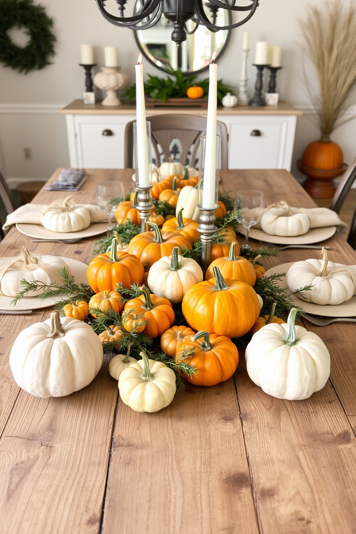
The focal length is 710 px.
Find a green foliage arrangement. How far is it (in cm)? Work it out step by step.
Location: (175, 87)
Endpoints: (126, 90), (230, 87)
Apparent size = √((230 − 126)² + (90 − 87)²) = 104 px
Physical size ≈ 56.5 cm
Distance = focal length × physical size / apparent size = 710 × 56.5 / 104 = 385.7 cm
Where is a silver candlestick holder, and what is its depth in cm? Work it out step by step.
Location: (206, 234)
Endpoints: (204, 276), (207, 208)
Apparent size = √((207 − 204)² + (276 − 208)²) = 68 px
Physical size ≈ 14.5 cm
Distance = focal length × physical size / apparent size = 710 × 14.5 / 68 = 151.4 cm
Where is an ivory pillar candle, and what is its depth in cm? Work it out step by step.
Location: (141, 129)
Endpoints: (139, 55), (143, 186)
Apparent size = √((143 − 139)² + (186 − 55)²) = 131 px
Physical size ≈ 30.5 cm
Distance = focal length × physical size / apparent size = 710 × 30.5 / 131 = 165.3 cm
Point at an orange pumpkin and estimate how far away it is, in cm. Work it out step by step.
Location: (221, 306)
Endpoints: (182, 301), (259, 310)
Apparent size = √((259 − 182)² + (310 − 301)²) = 78 px
Physical size ≈ 15.2 cm
Distance = focal length × physical size / apparent size = 710 × 15.2 / 78 = 138.4 cm
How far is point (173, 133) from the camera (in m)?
2.798
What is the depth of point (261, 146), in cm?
385.7
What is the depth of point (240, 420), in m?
1.295
